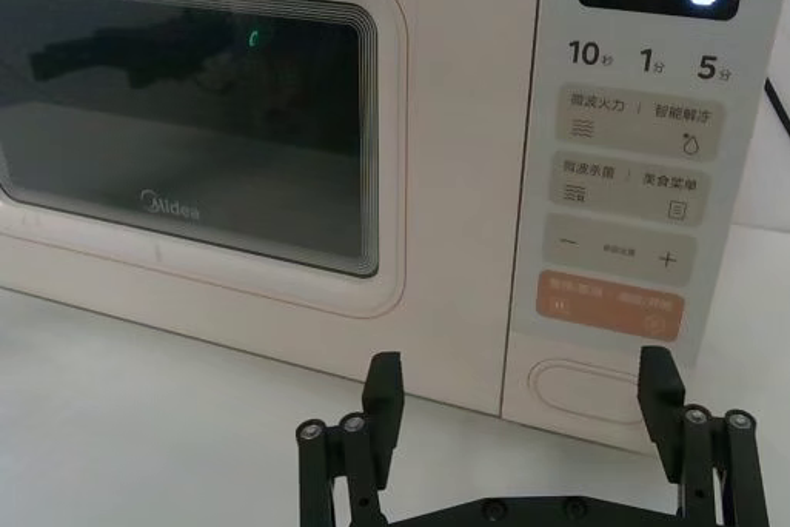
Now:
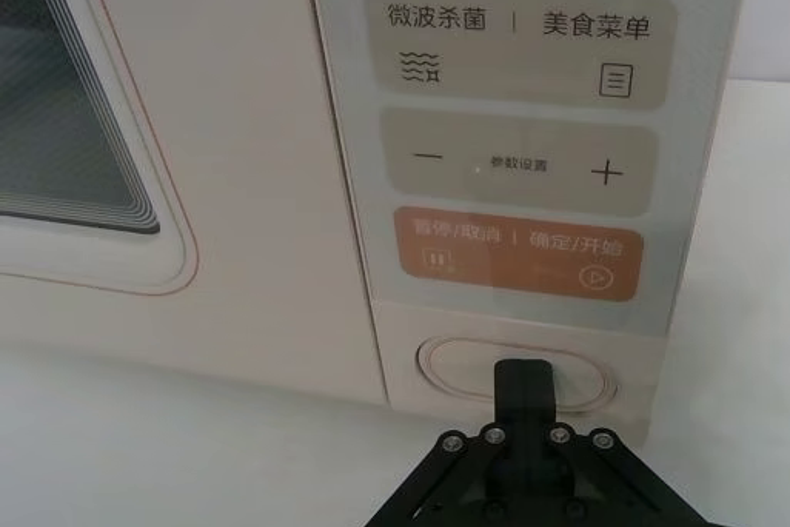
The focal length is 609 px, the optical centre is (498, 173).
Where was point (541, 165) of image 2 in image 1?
[631, 252]
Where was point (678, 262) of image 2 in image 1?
[703, 317]
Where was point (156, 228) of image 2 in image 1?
[371, 274]
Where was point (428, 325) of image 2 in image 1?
[543, 351]
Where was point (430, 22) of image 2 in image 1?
[584, 171]
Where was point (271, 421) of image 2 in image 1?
[409, 423]
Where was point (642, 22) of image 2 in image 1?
[693, 182]
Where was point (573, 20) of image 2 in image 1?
[658, 178]
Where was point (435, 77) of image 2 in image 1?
[581, 199]
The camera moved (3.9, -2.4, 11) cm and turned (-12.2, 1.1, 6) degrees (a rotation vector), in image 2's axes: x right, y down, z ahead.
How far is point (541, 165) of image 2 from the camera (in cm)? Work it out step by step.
Match in image 1: (631, 252)
Lens distortion: small
Without the rotation = (631, 252) rotated by (12.2, -1.1, -6) degrees = (619, 108)
Parallax in x = 619 - 541 = 78 px
Pixels from centre = 619 - 498 = 121 px
Depth = (focal length · move right - pixels from centre · move ahead) / parallax = (609 · 3.9 - 121 · 11) / 78 = (2375.1 - 1331) / 78 = 1044.1 / 78 = 13.4 cm
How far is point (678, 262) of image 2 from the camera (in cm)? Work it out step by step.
Match in image 1: (703, 317)
Lens distortion: small
Without the rotation = (703, 317) rotated by (12.2, -1.1, -6) degrees = (692, 164)
Parallax in y = 164 - 262 = -98 px
Pixels from centre = 164 - 173 = -9 px
Depth = (focal length · move down - pixels from centre · move ahead) / parallax = (609 · (-2.4) - (-9) · 11) / (-98) = (-1461.6 - (-99)) / (-98) = -1362.6 / (-98) = 13.9 cm
